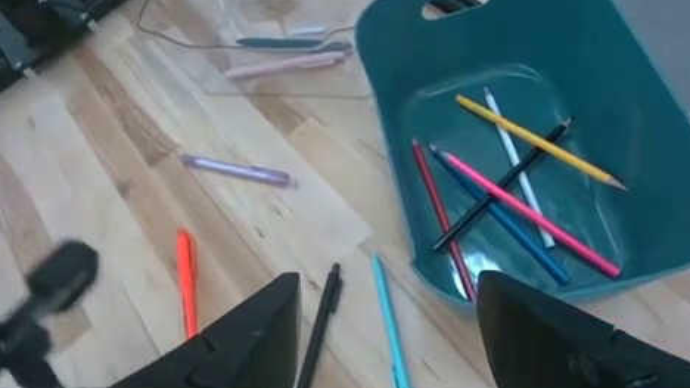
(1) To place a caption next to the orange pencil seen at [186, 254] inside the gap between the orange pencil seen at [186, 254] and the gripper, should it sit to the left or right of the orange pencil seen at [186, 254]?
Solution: right
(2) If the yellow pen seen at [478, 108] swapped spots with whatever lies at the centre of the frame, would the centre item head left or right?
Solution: right
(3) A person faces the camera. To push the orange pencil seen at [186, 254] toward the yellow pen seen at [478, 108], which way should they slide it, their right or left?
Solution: left
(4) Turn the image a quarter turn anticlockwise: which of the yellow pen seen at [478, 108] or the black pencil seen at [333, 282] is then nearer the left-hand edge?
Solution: the yellow pen
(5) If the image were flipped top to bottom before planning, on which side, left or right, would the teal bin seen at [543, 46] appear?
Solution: right
